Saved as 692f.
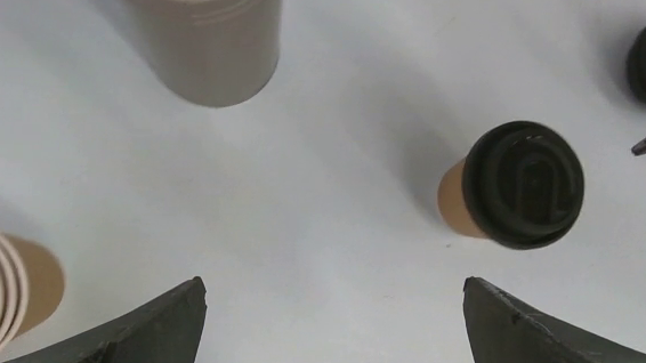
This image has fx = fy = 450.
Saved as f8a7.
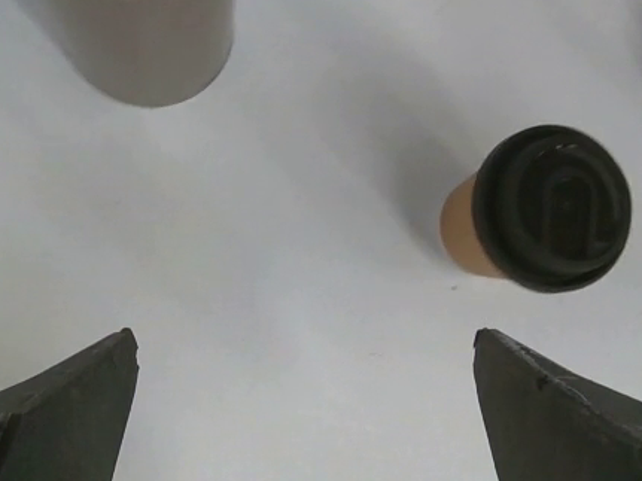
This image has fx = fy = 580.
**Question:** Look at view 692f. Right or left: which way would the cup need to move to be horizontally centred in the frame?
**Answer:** Right

